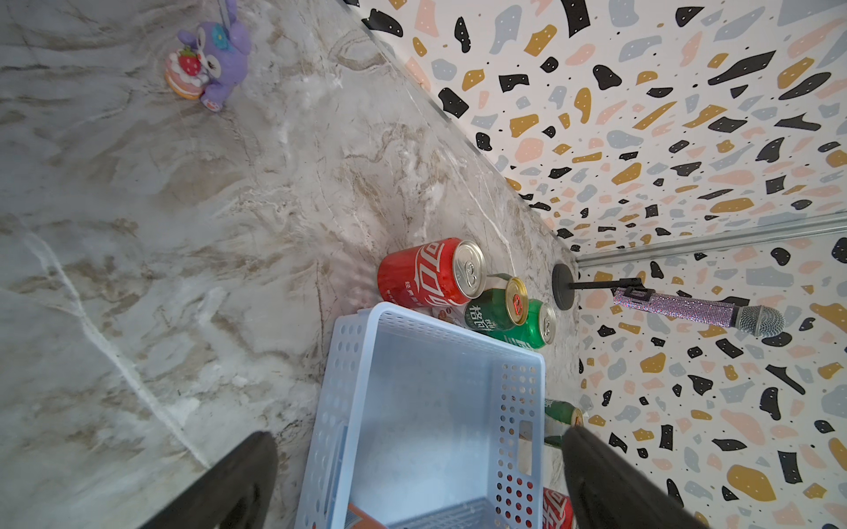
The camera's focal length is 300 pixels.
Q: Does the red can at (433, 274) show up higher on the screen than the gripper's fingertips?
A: Yes.
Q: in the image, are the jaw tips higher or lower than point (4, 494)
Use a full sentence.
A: The jaw tips are higher in the image.
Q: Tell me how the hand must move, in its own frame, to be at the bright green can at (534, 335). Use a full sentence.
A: It's 6.0 inches to the right, 6.0 inches down and 9.9 inches forward in the gripper's frame.
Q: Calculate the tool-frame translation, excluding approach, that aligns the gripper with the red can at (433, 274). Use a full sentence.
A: It's 0.6 inches to the right and 1.6 inches down in the gripper's frame.
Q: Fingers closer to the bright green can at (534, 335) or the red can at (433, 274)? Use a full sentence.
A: From the fingertips, the nearer of the red can at (433, 274) and the bright green can at (534, 335) is the red can.
